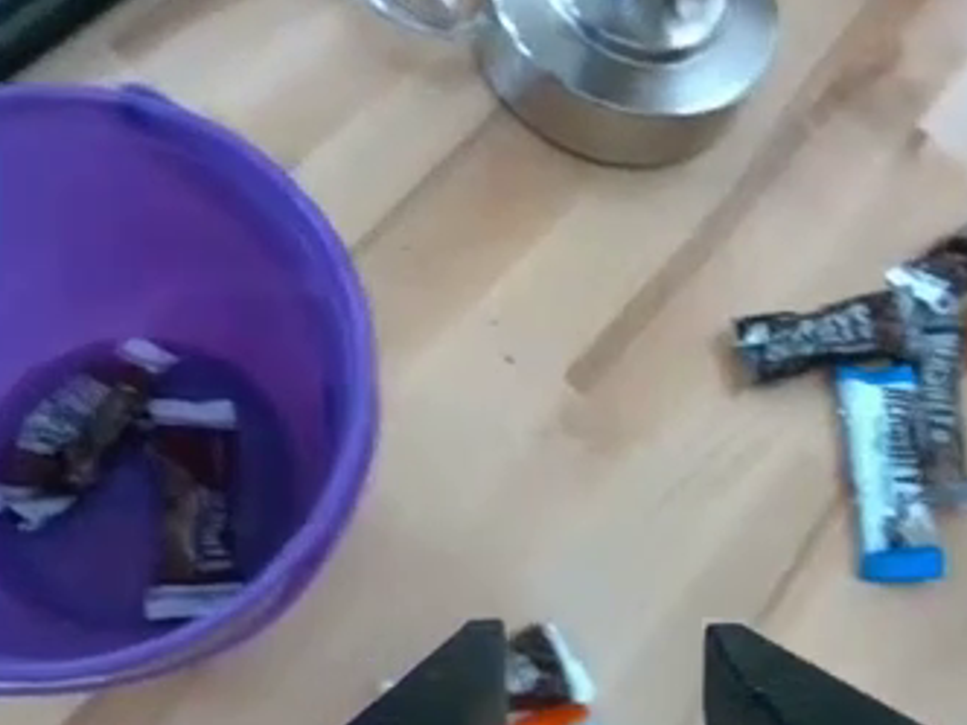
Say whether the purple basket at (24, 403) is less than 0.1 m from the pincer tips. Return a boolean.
False
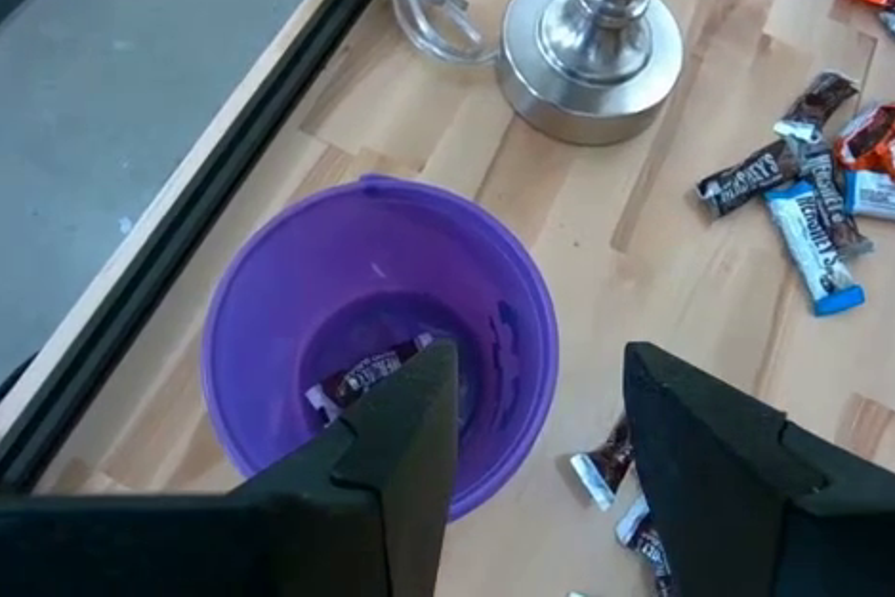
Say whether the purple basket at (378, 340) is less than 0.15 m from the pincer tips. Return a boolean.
False
